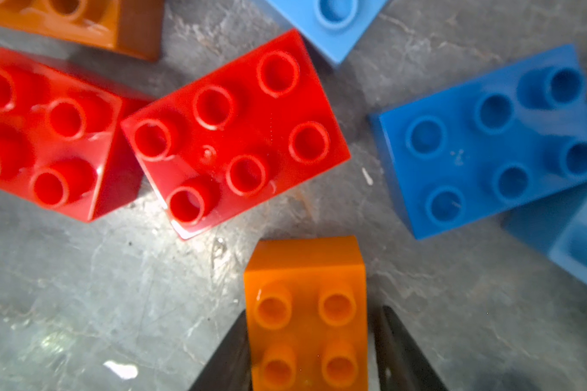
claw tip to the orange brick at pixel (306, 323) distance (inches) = 0.8
